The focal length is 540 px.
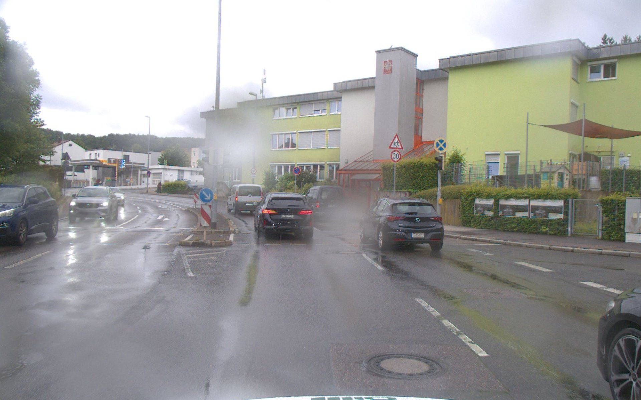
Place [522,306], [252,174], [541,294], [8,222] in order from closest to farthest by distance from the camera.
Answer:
[522,306], [541,294], [8,222], [252,174]

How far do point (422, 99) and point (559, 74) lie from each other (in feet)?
38.9

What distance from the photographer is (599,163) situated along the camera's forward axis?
120 ft

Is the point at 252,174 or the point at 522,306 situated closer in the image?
the point at 522,306

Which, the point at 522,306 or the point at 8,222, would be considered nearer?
the point at 522,306

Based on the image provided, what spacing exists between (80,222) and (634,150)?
3347 centimetres

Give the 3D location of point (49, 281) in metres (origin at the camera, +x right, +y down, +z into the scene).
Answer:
(-4.56, 1.33, 8.90)

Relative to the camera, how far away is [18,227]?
14.5 m

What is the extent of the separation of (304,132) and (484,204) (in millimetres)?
35314

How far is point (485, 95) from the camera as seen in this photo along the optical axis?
3891cm

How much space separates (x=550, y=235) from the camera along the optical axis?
1914cm

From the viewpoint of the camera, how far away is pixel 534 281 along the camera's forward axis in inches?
394

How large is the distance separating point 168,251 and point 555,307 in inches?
364

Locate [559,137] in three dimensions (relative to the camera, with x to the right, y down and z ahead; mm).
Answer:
(15461, -3747, 35715)

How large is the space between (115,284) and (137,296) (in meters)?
1.29

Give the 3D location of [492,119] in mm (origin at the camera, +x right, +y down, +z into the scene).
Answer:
(11934, -5296, 38491)

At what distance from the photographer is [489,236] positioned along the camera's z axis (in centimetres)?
1866

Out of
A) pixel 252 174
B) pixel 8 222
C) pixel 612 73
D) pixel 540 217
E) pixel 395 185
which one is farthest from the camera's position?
pixel 252 174

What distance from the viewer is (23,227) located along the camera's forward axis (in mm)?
14596

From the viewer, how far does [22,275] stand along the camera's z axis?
31.4 feet

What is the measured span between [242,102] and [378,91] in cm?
2343

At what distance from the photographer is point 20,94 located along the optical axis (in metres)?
23.1

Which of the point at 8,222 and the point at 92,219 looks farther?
the point at 92,219
